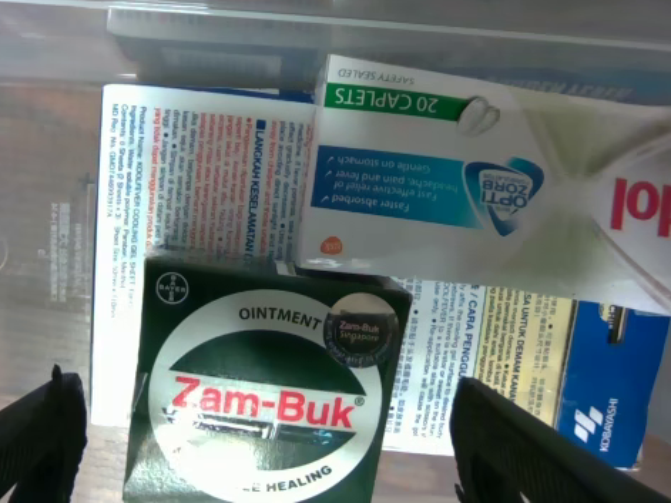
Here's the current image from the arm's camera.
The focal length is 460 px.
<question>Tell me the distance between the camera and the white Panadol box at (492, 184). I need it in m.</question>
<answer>0.105</answer>
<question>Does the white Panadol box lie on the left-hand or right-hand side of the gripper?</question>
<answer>right</answer>
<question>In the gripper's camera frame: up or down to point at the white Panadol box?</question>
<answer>up</answer>
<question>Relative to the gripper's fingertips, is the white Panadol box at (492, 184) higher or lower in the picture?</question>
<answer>higher</answer>
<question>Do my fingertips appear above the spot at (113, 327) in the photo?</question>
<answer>no</answer>
